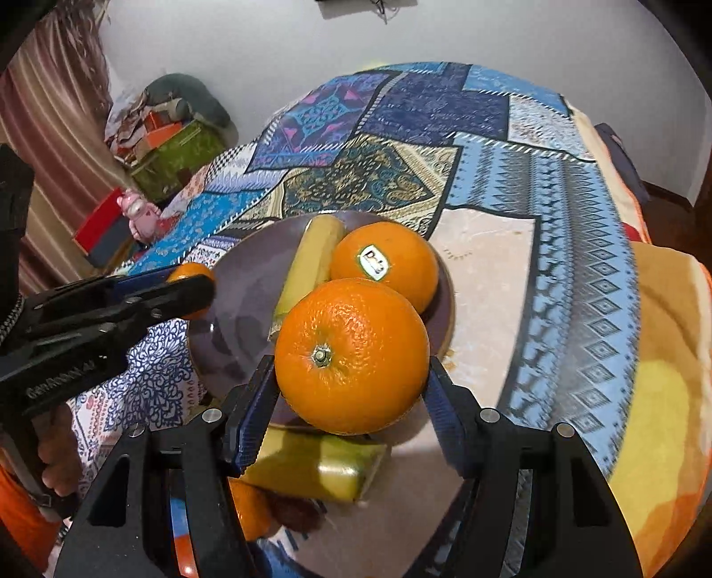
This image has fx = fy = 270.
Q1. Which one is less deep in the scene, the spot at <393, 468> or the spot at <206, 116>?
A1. The spot at <393, 468>, by the look of it.

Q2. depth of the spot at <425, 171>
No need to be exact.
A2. Approximately 27 cm.

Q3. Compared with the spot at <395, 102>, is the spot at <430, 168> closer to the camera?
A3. Yes

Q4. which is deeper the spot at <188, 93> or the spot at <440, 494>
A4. Farther: the spot at <188, 93>

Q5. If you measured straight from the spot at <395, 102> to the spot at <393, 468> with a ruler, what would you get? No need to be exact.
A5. I get 45 cm.

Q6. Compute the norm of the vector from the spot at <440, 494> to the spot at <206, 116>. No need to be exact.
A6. I get 170 cm.

